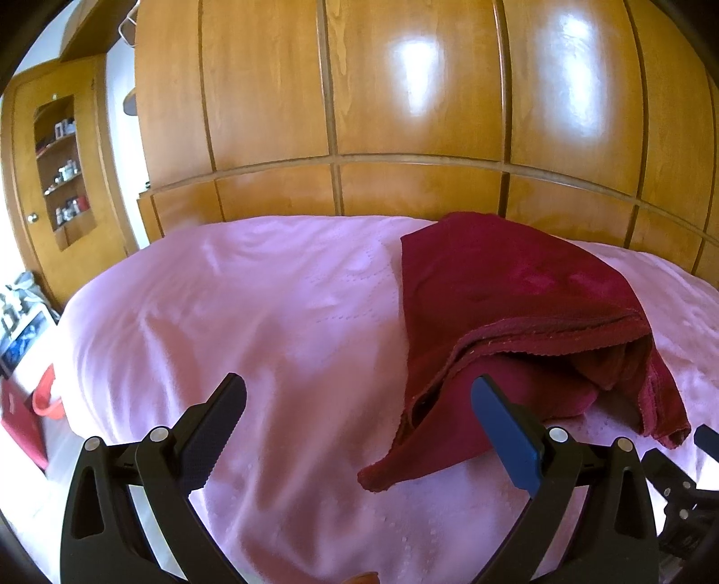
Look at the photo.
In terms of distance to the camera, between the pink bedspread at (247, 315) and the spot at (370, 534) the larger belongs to the pink bedspread at (247, 315).
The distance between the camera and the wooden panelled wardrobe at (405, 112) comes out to 46.8 cm.
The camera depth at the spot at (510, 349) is 14.6 cm.
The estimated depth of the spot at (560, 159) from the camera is 42.0 cm.
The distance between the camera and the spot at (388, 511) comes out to 13.9 cm.
